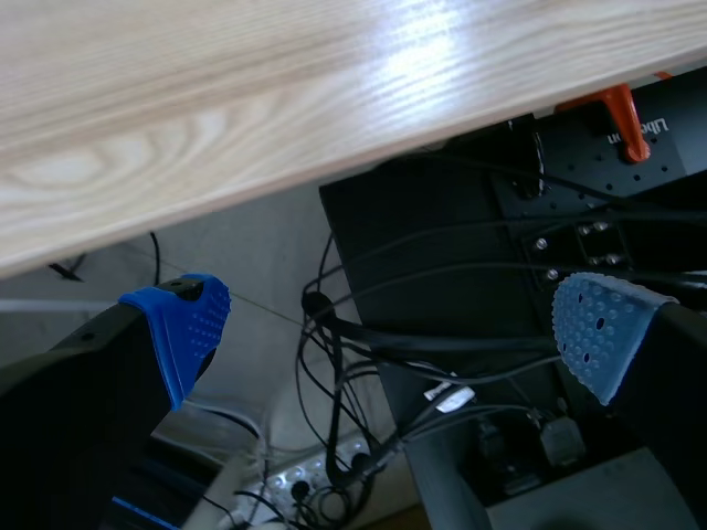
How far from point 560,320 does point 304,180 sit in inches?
4.70

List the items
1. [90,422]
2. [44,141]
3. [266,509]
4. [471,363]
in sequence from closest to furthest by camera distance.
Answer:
[90,422], [44,141], [471,363], [266,509]

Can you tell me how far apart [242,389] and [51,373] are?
889 mm

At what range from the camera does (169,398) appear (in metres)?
0.097

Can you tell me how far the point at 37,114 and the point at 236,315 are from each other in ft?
2.494

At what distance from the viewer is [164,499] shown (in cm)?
73.8

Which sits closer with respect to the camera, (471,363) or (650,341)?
(650,341)

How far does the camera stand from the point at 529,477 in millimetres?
343

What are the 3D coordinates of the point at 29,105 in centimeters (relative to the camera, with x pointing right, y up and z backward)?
(-13.3, 6.8, -17.4)

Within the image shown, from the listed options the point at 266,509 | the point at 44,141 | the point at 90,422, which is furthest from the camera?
the point at 266,509

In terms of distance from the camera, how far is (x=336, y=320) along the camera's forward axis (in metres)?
0.424

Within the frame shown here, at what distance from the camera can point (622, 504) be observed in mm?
337

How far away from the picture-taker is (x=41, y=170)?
0.566 feet

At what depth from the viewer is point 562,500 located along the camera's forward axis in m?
0.335

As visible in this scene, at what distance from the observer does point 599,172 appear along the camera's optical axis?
16.74 inches

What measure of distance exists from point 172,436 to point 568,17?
0.940 m

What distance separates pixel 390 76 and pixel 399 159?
0.246m

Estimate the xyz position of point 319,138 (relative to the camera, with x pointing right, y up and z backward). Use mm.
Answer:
(-15, 56, -180)

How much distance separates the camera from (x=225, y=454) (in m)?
0.867

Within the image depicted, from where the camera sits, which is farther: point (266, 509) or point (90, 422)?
point (266, 509)

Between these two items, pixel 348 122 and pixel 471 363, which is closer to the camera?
pixel 348 122

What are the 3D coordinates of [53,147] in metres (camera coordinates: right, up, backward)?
(-0.123, 0.051, -0.173)

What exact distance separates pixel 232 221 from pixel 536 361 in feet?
2.355
